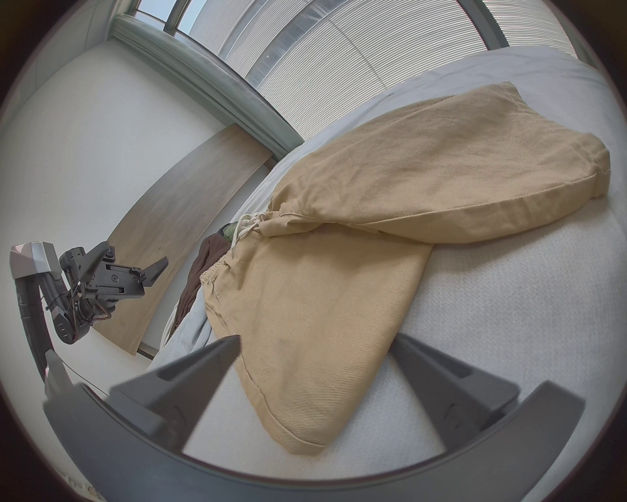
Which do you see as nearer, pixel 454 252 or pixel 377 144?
pixel 454 252

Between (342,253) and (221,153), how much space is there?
1.174m

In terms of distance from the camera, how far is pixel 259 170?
3.794ft

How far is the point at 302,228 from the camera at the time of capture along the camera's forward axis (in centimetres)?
16.9

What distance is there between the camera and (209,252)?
1.409 feet

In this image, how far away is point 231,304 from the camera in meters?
0.225

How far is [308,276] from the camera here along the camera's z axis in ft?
0.496

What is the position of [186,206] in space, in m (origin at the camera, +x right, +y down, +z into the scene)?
(-0.665, -0.233, 0.752)

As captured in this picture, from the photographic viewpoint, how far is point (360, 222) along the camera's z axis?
10.1 cm

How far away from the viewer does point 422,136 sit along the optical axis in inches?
3.60

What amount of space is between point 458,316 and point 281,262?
6.98 inches

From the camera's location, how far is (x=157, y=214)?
654 millimetres

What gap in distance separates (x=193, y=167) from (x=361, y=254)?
110.6 cm

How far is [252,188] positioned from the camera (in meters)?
1.092

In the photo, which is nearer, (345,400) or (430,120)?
(345,400)

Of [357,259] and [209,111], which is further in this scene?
[209,111]

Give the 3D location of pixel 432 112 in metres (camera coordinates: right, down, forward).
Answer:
(0.097, -0.111, 0.093)

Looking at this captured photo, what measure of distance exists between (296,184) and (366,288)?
0.146 metres

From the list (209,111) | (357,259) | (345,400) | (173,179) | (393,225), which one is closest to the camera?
(345,400)

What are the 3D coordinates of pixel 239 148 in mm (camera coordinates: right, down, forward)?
(-499, -699, 1001)

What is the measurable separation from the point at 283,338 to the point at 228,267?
7.65 inches

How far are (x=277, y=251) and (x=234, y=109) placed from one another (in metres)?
1.272

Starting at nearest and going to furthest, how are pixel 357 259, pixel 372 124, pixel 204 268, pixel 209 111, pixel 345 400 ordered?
pixel 345 400, pixel 357 259, pixel 372 124, pixel 204 268, pixel 209 111
